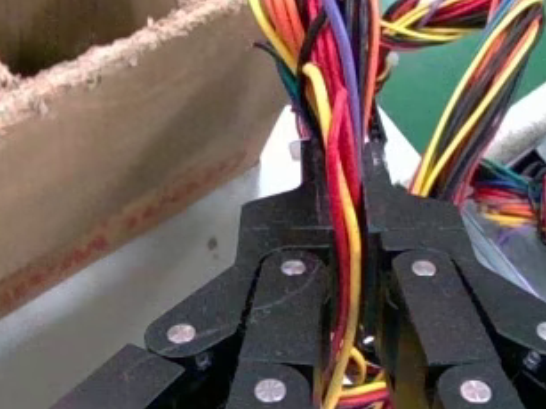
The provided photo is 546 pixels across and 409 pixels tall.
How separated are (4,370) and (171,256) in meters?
0.133

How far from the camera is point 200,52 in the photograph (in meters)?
0.339

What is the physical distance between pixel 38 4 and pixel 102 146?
0.101m

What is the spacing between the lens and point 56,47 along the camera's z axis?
17.30 inches

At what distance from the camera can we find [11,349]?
0.519 metres

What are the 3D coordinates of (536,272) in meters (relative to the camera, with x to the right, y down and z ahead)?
(0.105, 0.027, 0.307)

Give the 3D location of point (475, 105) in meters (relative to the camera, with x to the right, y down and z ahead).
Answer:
(0.064, -0.031, 0.243)

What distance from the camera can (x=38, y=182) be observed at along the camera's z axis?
1.098 feet

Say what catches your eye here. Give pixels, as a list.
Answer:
- wires (331,63)

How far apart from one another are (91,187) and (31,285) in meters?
0.144

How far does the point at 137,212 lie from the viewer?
494 millimetres

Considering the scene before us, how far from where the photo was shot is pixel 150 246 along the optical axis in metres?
0.560

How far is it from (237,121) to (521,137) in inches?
6.40

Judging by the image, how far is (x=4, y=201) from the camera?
12.91 inches

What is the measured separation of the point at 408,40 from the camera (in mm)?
279
